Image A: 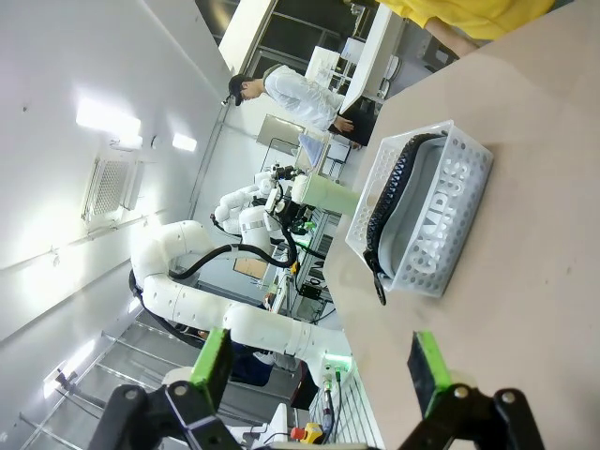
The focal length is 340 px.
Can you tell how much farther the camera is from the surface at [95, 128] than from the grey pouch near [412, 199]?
Approx. 1.74 metres

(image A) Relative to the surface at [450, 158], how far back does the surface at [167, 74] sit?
Approx. 2.56 metres

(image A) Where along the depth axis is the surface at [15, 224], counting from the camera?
Approx. 1.57 metres

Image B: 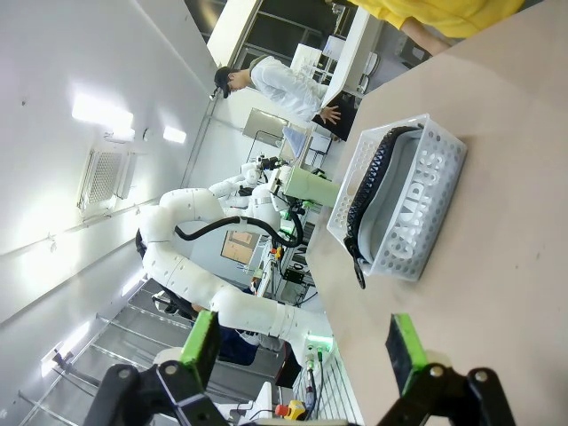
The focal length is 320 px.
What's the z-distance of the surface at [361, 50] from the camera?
Approx. 1.51 metres

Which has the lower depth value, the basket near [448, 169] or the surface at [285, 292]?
The basket near [448, 169]

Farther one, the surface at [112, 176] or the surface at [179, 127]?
The surface at [179, 127]

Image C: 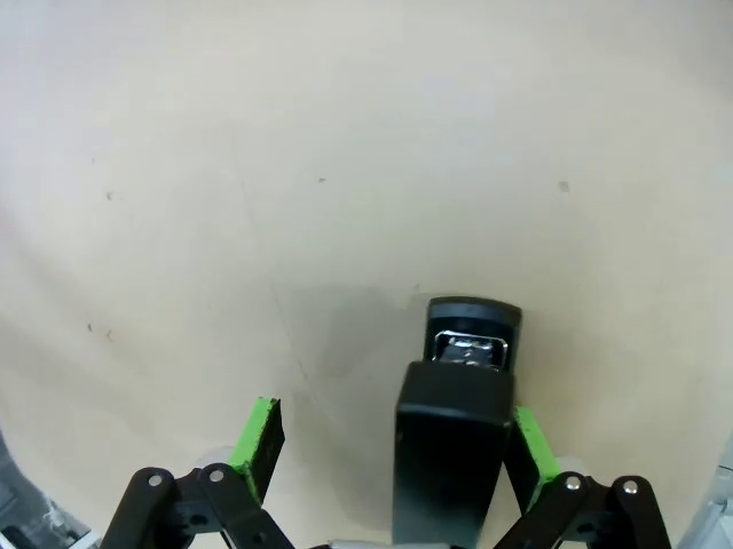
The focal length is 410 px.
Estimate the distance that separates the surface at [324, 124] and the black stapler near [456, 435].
Approx. 0.12 metres

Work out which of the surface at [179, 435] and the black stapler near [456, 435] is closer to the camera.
The black stapler near [456, 435]

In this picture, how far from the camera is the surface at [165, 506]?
Approx. 0.08 metres

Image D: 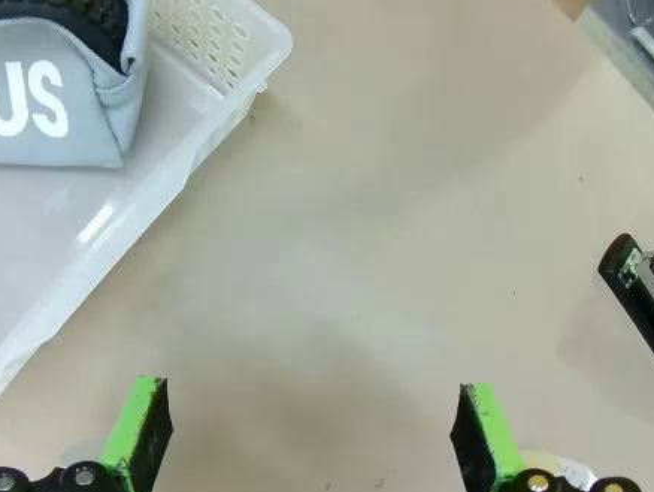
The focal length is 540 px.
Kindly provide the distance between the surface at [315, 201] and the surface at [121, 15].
Approx. 0.13 metres

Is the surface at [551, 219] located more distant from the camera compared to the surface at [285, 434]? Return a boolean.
True

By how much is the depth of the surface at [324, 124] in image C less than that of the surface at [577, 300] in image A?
0.04 metres

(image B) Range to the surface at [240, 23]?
Approx. 4.63 metres

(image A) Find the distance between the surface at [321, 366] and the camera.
Approx. 0.92 metres

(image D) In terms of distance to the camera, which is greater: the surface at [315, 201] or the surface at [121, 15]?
The surface at [315, 201]

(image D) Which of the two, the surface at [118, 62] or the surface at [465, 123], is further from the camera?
The surface at [465, 123]

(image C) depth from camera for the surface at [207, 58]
Approx. 0.16 metres

